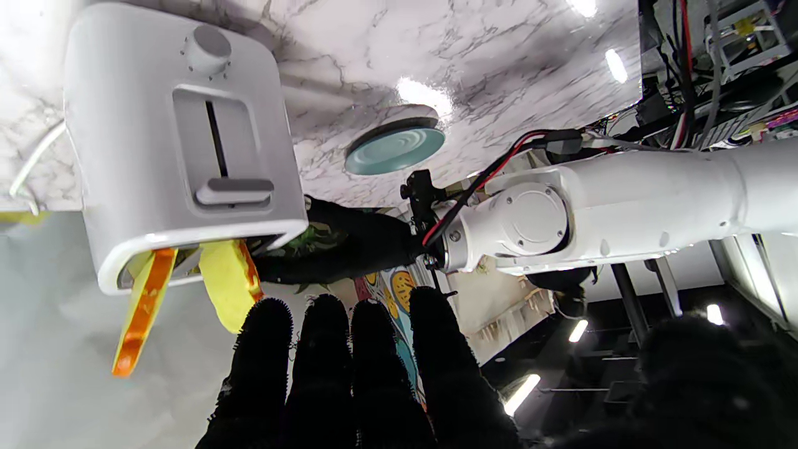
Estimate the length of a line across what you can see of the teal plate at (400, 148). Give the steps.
Physical span ≈ 18.0 cm
Edges: (345, 167), (444, 135)
Apparent span = √((444 − 345)² + (167 − 135)²) = 104 px
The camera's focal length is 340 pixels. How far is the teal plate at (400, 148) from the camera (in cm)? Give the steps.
Depth = focal length × physical span ÷ apparent span = 340 × 18.0 ÷ 104 = 58.8 cm
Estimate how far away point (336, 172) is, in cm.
67.3
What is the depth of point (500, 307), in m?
2.923
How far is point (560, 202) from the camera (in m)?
0.356
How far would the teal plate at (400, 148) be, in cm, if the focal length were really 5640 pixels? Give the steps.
Depth = focal length × physical span ÷ apparent span = 5640 × 18.0 ÷ 104 = 976.2 cm
